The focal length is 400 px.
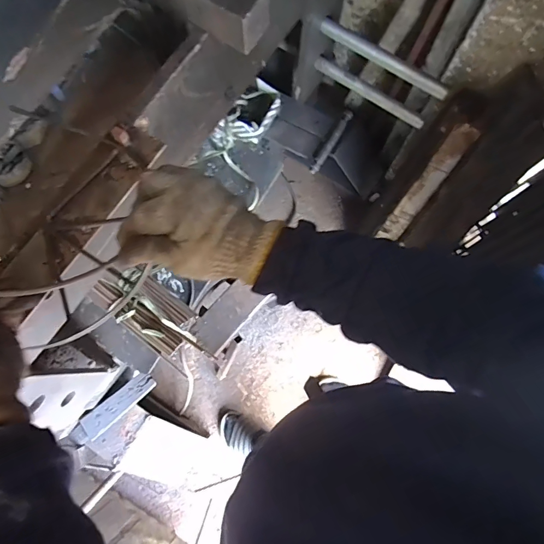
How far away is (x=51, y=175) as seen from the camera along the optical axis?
1.504m

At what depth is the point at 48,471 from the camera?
298 millimetres

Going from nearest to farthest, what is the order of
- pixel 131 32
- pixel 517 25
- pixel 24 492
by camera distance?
pixel 24 492, pixel 517 25, pixel 131 32

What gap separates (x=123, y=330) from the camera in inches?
36.64

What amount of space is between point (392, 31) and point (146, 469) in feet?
4.530

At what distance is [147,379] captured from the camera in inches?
41.25

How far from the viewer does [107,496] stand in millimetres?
1160

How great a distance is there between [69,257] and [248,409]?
99.5cm

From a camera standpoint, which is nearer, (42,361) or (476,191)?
(42,361)

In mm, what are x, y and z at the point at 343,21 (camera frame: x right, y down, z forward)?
(195, -682, 1089)

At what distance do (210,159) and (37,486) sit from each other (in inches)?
33.31

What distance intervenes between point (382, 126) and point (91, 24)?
2.698 feet

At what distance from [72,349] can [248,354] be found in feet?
1.914

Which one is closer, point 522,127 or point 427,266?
point 427,266

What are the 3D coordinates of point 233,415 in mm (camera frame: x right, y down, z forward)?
(-119, 446, 1242)

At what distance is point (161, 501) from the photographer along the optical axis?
123.0 cm

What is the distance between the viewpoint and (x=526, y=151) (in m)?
0.857

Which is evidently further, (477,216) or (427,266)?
(477,216)

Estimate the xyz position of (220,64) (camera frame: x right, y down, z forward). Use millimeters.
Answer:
(-68, -275, 530)

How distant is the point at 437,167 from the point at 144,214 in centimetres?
79.1

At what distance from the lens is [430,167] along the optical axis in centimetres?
93.5

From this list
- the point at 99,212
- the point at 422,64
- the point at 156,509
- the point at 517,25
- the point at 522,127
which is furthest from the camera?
the point at 156,509

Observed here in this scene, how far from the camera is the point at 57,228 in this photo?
1.334ft
